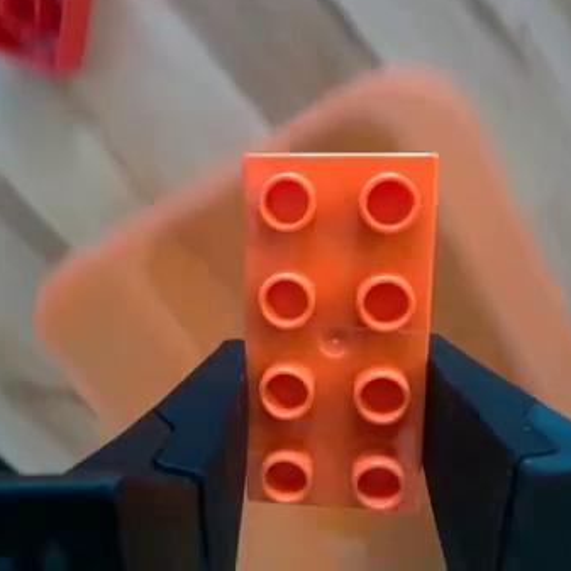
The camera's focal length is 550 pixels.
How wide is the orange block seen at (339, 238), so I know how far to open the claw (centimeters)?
3.0 cm
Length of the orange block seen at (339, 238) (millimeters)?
59 mm
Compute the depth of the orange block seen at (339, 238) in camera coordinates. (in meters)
0.088 m
